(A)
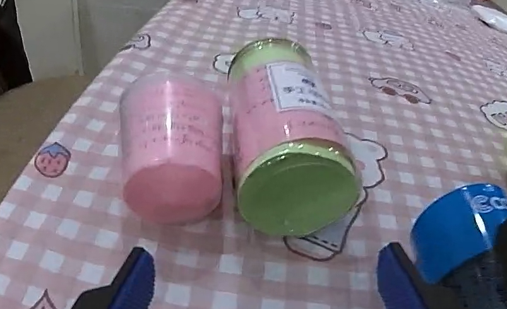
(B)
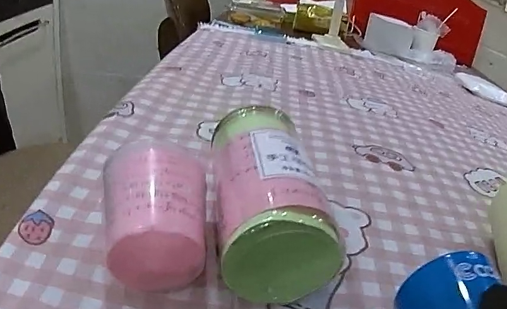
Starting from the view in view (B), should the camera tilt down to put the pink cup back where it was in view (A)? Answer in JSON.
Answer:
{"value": "yes"}
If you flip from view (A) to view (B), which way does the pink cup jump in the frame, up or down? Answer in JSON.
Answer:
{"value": "down"}
